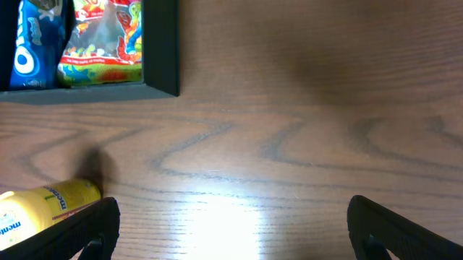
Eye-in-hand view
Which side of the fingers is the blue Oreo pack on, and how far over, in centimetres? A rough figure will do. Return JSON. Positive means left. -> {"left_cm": 22}
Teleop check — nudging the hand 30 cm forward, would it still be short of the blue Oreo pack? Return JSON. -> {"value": false}
